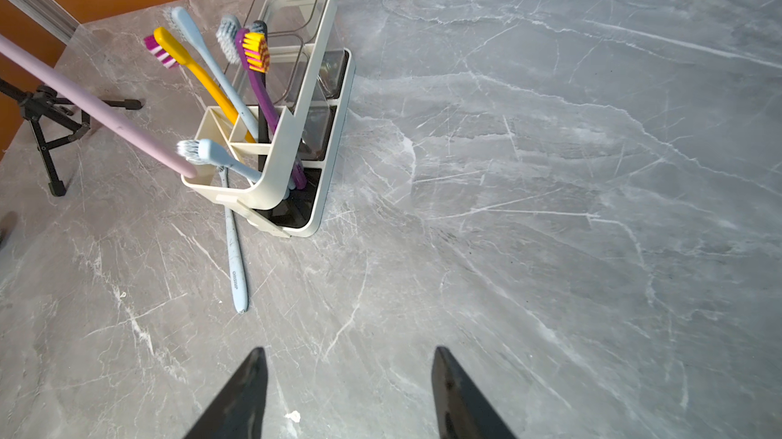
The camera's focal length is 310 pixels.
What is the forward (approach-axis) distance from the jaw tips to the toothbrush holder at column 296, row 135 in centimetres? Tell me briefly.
18.7 centimetres in the pointing direction.
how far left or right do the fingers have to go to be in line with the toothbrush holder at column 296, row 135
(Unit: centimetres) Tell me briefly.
Should be 4.7 centimetres to the left.
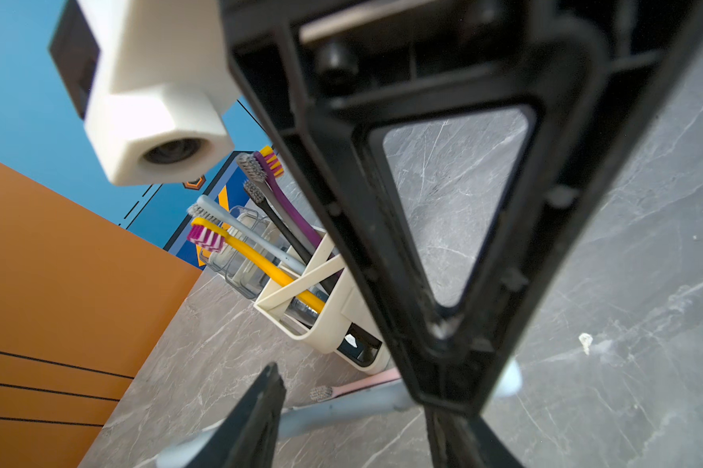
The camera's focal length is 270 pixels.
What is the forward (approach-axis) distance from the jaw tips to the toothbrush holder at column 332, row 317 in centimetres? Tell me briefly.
7.8 centimetres in the pointing direction.
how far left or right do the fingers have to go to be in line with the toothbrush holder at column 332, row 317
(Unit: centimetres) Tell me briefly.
Should be 1.6 centimetres to the left.
